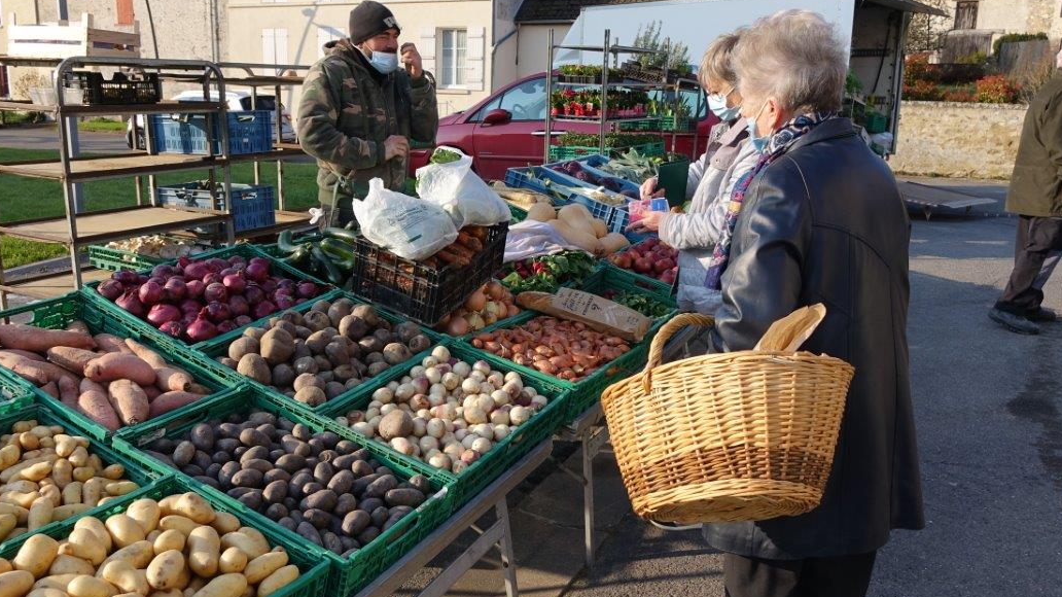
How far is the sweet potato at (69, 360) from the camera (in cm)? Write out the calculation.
Edges: (49, 348), (95, 358)
Physical span ≈ 16.2 cm
Apparent span = sqrt((95 - 49)^2 + (358 - 348)^2) = 47 px
Focal length ≈ 880 px
Depth = focal length * physical span / apparent span = 880 * 16.2 / 47 = 303.3 cm
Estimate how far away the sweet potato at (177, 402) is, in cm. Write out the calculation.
Edges: (150, 417), (204, 396)
Physical span ≈ 18.9 cm
Apparent span = sqrt((204 - 150)^2 + (417 - 396)^2) = 58 px
Depth = focal length * physical span / apparent span = 880 * 18.9 / 58 = 286.8 cm
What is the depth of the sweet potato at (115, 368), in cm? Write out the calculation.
Edges: (84, 367), (156, 373)
Physical span ≈ 24.1 cm
Apparent span = sqrt((156 - 84)^2 + (373 - 367)^2) = 72 px
Depth = focal length * physical span / apparent span = 880 * 24.1 / 72 = 294.6 cm
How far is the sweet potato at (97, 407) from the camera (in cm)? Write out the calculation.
Edges: (86, 378), (110, 430)
Physical span ≈ 17.8 cm
Apparent span = sqrt((110 - 86)^2 + (430 - 378)^2) = 57 px
Depth = focal length * physical span / apparent span = 880 * 17.8 / 57 = 274.8 cm
